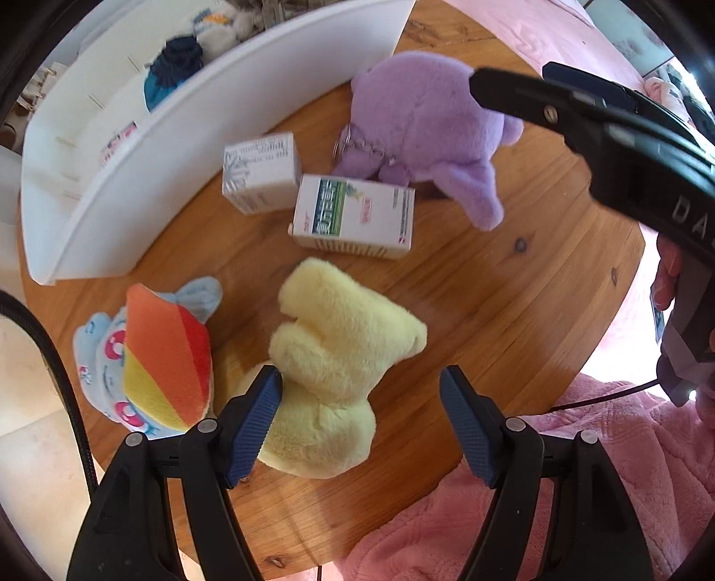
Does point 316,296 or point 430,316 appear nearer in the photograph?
point 316,296

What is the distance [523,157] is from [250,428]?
0.269 meters

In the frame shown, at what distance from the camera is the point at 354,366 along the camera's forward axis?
11.4cm

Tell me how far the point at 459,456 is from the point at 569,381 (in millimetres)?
128

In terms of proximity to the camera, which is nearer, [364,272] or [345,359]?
[345,359]

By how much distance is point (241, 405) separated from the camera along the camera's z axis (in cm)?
8.5

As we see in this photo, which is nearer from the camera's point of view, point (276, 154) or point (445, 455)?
point (276, 154)

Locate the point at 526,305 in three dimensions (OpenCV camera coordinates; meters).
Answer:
(0.132, 0.007, 0.186)

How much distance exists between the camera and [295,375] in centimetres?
11.4

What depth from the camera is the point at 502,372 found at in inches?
7.22

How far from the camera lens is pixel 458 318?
0.587 feet

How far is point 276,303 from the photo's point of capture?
0.165 meters

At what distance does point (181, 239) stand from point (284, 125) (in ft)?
0.350

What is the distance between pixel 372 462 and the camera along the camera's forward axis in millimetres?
175

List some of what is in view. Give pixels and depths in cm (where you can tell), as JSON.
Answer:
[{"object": "yellow plush toy", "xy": [330, 354], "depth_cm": 11.4}, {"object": "rainbow-maned blue plush", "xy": [152, 354]}, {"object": "round wooden table", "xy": [513, 291], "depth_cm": 18.5}, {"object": "small white box", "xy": [262, 171], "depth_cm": 12.8}, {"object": "green-and-white box", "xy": [358, 214], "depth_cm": 13.8}]

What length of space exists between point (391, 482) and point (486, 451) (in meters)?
0.147

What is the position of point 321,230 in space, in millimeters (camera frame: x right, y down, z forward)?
(-18, -33, 136)

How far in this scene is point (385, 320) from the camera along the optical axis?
11.6cm
